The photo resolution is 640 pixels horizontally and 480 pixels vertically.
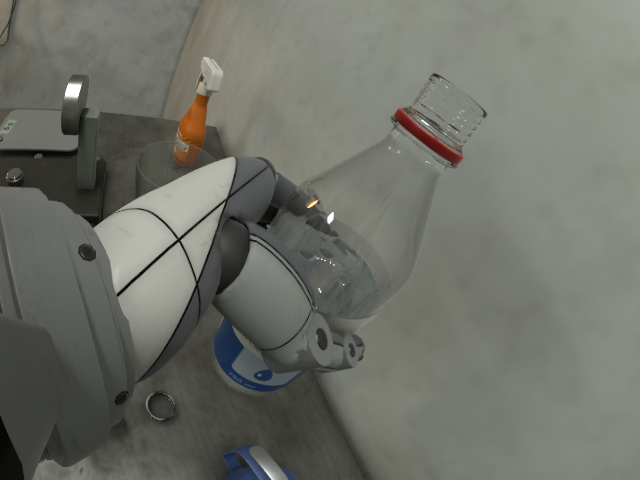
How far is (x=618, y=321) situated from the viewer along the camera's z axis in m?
0.136

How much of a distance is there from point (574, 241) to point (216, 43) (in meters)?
1.180

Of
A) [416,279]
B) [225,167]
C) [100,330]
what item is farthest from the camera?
[416,279]

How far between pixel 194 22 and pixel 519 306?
205.5cm

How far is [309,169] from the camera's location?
0.431m

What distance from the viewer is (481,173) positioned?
0.769 ft

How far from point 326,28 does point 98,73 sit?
74.05 inches

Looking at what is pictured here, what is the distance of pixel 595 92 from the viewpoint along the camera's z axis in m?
0.142

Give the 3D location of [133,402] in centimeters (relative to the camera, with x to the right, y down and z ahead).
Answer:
(-21.3, 18.6, 25.8)

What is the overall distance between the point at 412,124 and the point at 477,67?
21.4cm

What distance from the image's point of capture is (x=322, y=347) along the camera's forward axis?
0.109 meters

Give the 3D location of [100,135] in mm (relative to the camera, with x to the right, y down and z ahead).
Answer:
(-488, -233, 508)

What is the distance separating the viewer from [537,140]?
191 mm

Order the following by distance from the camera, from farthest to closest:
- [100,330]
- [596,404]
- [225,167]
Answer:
1. [596,404]
2. [225,167]
3. [100,330]

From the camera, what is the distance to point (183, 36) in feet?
4.796

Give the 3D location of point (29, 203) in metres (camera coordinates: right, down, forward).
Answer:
(-0.054, -0.007, 0.036)

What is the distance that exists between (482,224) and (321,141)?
0.258 metres

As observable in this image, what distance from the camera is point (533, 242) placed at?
7.80 inches

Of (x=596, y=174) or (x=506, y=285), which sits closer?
(x=596, y=174)

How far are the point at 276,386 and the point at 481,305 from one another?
0.185 metres

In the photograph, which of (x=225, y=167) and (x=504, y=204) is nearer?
(x=225, y=167)

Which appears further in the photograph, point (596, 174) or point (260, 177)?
point (596, 174)

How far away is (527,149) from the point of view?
19.9 centimetres
